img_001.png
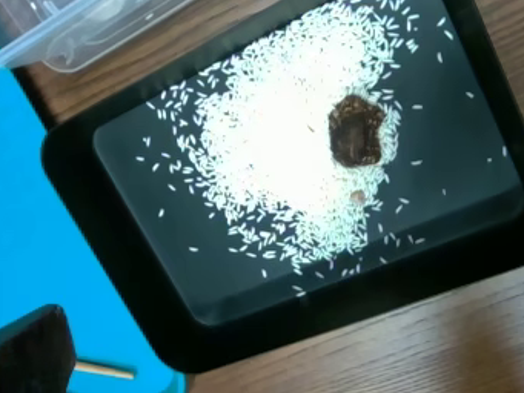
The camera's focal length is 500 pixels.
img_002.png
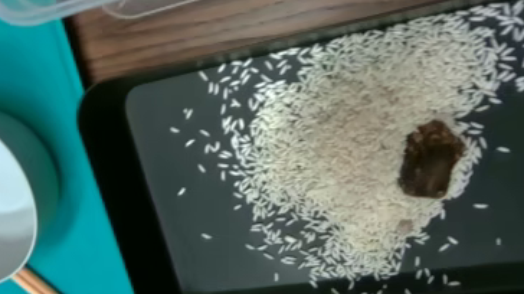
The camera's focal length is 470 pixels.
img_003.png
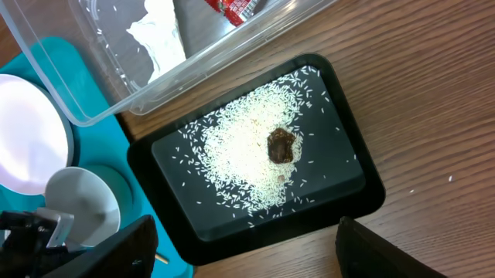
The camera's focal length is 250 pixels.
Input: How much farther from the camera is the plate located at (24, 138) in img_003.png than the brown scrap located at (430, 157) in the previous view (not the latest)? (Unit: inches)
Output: 5.8 inches.
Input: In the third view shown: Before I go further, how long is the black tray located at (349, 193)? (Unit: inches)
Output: 11.0 inches.
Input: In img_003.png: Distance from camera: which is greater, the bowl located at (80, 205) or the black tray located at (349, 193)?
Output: The bowl.
